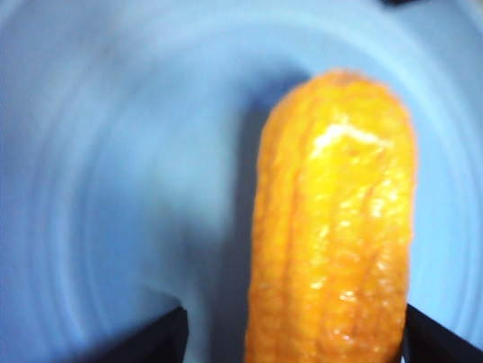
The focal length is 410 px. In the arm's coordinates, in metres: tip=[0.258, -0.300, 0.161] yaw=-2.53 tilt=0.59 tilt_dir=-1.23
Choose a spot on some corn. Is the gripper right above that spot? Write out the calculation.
Corn: at (328, 272)
Where the gripper would land: (297, 316)
Error right in the picture ≈ 0.003 m
Error up in the picture ≈ 0.011 m
Picture right, in the arm's axes = (cos(yaw), sin(yaw)) = (cos(-2.53), sin(-2.53)) = (-0.819, -0.574)
Picture up, in the arm's axes = (-sin(yaw), cos(yaw)) = (0.574, -0.819)
Move = error right × picture right + error up × picture up = 0.003 × (-0.819, -0.574) + 0.011 × (0.574, -0.819) = (0.004, -0.011) m
Goal = tip + move = (0.258, -0.300) + (0.004, -0.011) = (0.262, -0.311) m
Length of the move = √(0.004² + (-0.011)²) = 0.012 m
Lined up (within 0.02 m)? 0.012 < 0.02, so yes
